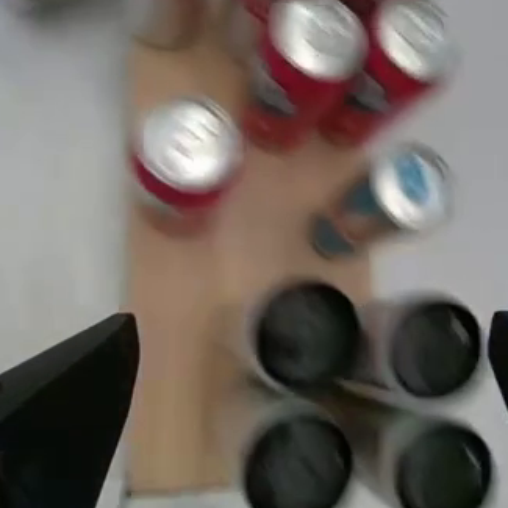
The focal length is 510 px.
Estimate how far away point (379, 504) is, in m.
0.44
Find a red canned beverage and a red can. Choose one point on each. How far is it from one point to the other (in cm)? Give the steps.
Red canned beverage: pixel (311, 47), depth: about 30.0 cm
Red can: pixel (186, 146), depth: about 27.1 cm
Offset across the image: about 9.6 cm
Depth offset = 30.0 - 27.1 = 2.9 cm
Straight-line distance = sqrt(offset across the image^2 + depth offset^2) = sqrt(9.6^2 + 2.9^2) = 10.0 cm
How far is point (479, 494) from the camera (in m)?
0.25
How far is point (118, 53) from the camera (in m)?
0.44
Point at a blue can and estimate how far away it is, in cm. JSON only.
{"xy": [396, 200], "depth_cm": 28.5}
